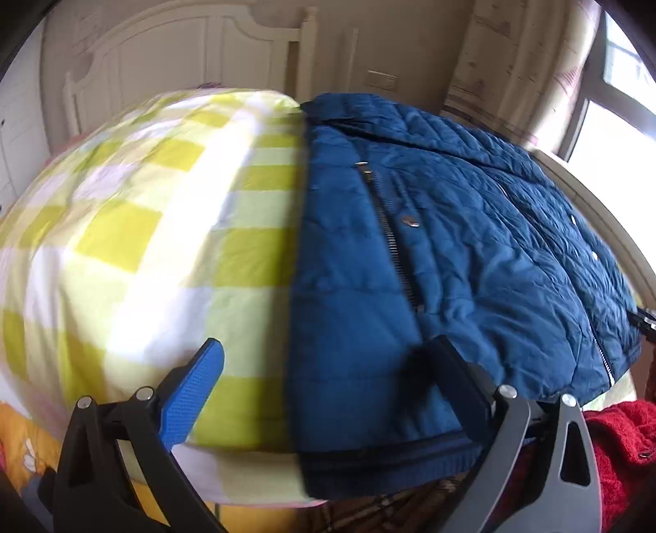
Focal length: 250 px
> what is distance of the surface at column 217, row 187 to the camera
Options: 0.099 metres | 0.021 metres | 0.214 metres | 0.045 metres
0.214 metres
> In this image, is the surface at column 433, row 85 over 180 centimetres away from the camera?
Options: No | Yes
No
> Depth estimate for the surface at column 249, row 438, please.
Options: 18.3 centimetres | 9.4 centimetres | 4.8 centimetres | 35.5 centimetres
9.4 centimetres
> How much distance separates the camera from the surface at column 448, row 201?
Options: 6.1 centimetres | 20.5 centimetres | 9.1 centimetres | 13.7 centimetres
20.5 centimetres
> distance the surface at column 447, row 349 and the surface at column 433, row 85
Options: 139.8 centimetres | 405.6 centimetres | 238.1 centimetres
139.8 centimetres
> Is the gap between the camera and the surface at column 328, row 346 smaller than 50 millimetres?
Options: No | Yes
No
